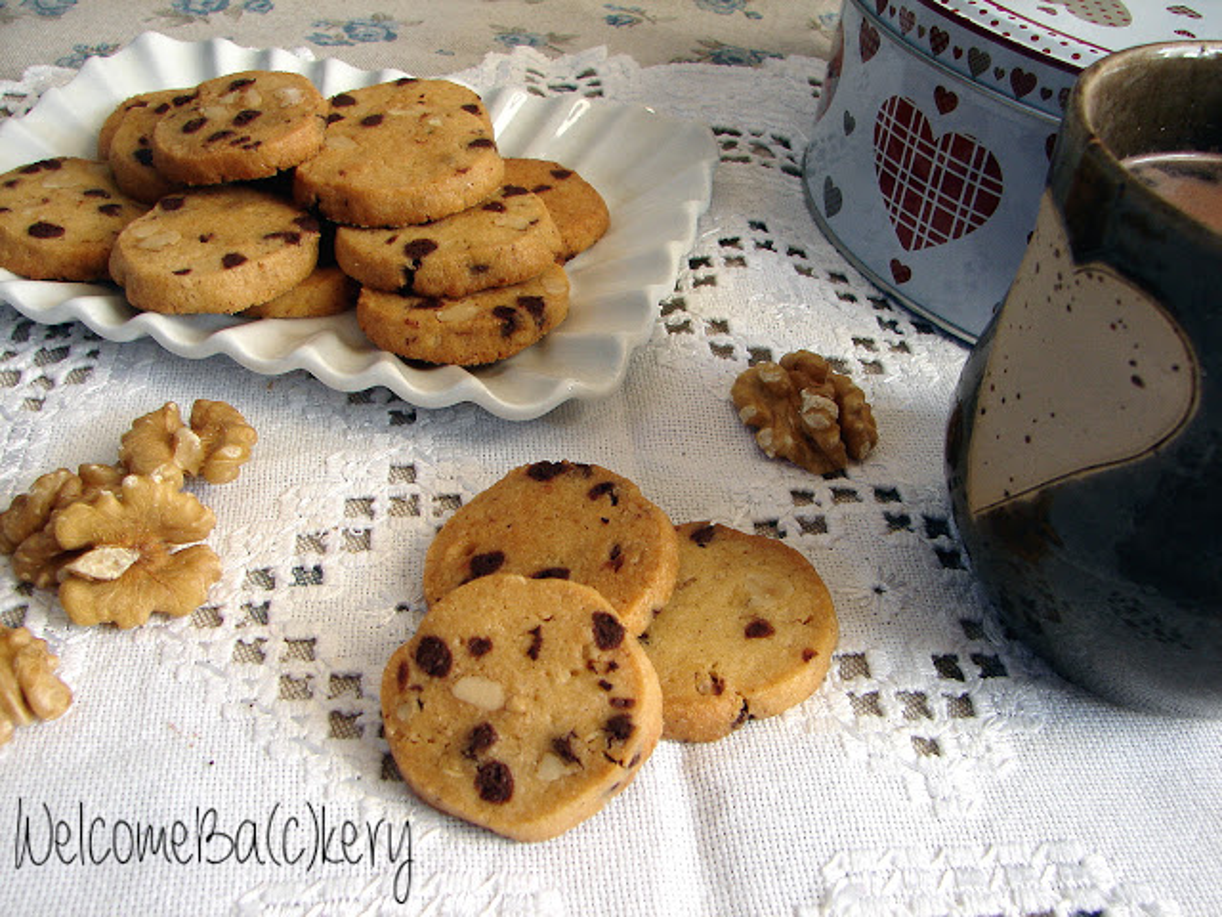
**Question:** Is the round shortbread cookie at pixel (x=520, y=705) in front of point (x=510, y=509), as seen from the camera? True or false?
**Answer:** True

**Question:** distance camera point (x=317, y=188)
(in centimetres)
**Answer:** 37 cm

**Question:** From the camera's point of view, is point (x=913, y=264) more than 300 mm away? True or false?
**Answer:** True

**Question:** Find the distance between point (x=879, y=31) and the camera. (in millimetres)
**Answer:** 382 mm

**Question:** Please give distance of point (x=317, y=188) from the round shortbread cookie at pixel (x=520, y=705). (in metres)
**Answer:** 0.15 m

